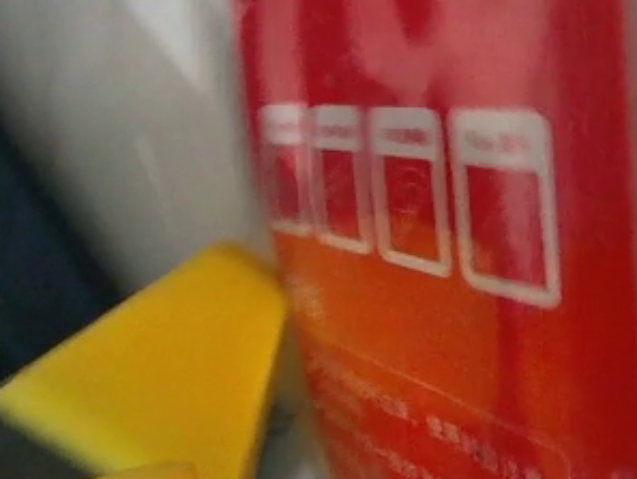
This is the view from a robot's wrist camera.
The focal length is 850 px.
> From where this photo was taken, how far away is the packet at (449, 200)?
The camera is 10.4 cm from the packet at (449, 200).
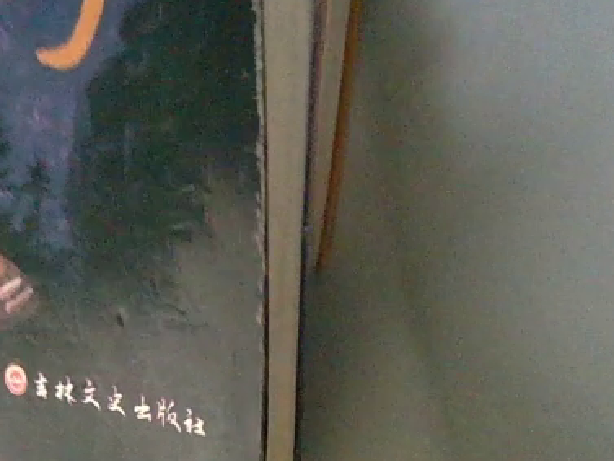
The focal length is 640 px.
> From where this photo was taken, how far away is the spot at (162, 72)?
The camera is 9.8 cm from the spot at (162, 72).
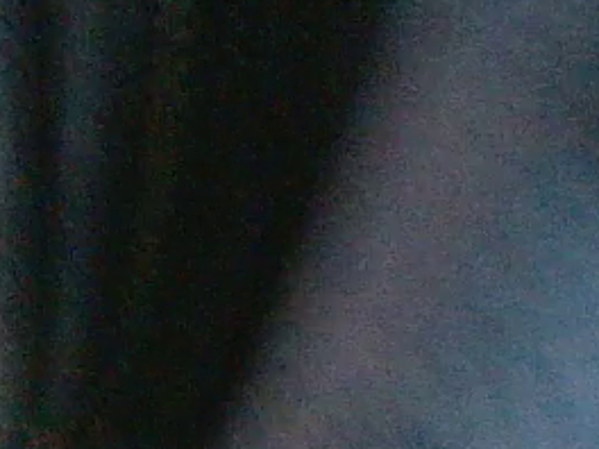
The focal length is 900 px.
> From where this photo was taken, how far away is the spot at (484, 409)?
The camera is 5.6 cm from the spot at (484, 409).
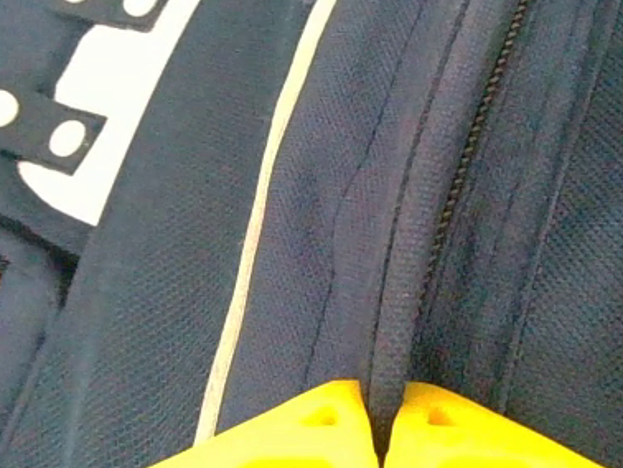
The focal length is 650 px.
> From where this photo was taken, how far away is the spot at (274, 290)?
The camera is 11.7 cm from the spot at (274, 290).
